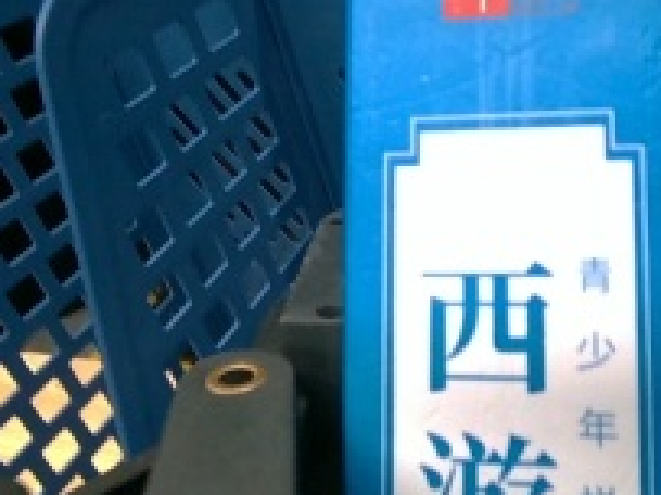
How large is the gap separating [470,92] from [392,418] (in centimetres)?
3.3

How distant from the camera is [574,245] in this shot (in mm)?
66

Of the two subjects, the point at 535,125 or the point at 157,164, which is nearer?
the point at 535,125

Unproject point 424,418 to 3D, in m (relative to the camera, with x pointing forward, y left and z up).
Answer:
(0.070, -0.009, -0.017)

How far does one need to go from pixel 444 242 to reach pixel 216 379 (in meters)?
0.027

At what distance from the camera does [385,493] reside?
0.071m

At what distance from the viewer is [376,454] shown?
7.1 centimetres

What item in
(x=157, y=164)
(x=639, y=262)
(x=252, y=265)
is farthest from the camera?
(x=252, y=265)

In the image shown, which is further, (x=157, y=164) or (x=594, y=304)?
(x=157, y=164)

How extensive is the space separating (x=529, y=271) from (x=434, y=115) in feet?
0.060

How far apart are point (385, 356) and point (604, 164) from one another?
0.094 ft

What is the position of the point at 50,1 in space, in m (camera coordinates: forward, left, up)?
(0.160, 0.060, 0.053)

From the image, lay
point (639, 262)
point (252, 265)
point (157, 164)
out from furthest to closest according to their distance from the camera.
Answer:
1. point (252, 265)
2. point (157, 164)
3. point (639, 262)

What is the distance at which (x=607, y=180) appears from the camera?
2.56 inches

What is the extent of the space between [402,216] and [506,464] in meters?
0.026

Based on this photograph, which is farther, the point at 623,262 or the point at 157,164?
the point at 157,164

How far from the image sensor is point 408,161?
0.233 ft

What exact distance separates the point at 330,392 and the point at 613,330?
0.031 meters

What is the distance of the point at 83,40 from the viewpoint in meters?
0.167

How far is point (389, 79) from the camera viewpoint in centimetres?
7.2

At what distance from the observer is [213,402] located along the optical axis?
7.1 cm

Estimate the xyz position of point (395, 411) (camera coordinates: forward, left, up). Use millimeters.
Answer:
(71, -7, -16)

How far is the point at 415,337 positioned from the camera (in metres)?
0.070
